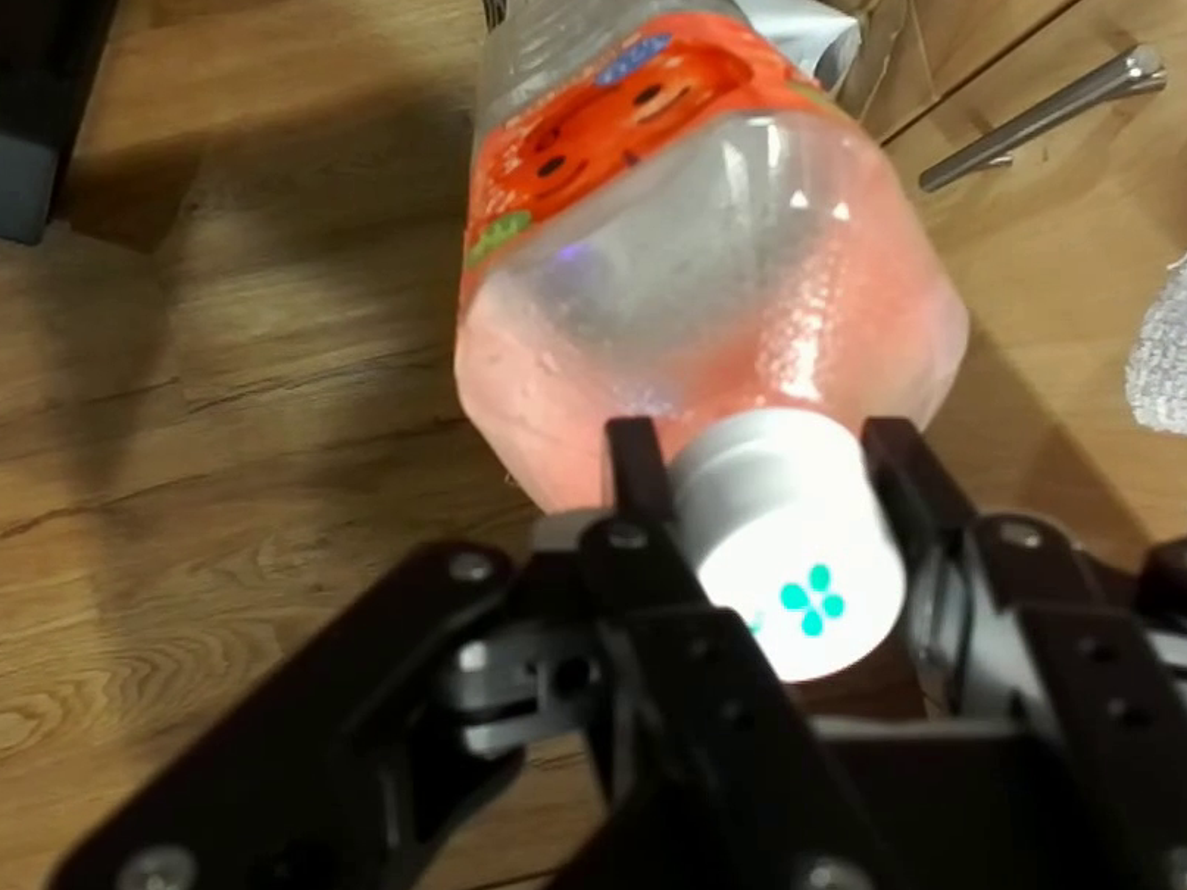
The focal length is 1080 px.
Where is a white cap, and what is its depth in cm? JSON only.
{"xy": [784, 536], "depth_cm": 14.7}
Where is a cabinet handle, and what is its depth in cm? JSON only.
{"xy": [1131, 77], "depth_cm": 36.3}
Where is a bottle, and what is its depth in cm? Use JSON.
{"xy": [706, 290], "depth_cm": 18.8}
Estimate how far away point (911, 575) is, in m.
0.143
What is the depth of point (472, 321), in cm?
20.8
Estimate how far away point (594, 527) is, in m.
0.130
